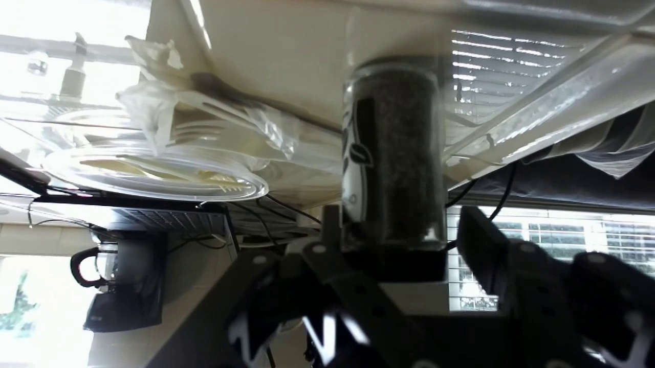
If you measured the bottle seen at x=405, y=153 with a tape, what would you get along its longest side, in cm? Tell me briefly.
The longest visible dimension of the bottle seen at x=405, y=153 is 7.7 cm.
Width of the bottle seen at x=405, y=153 greater than 8 cm? (yes/no)
no
Estimate how far from the lens the bottle seen at x=405, y=153 is. (in cm) Tell me briefly.
From the viewpoint of this photo, the bottle seen at x=405, y=153 is 14.3 cm away.
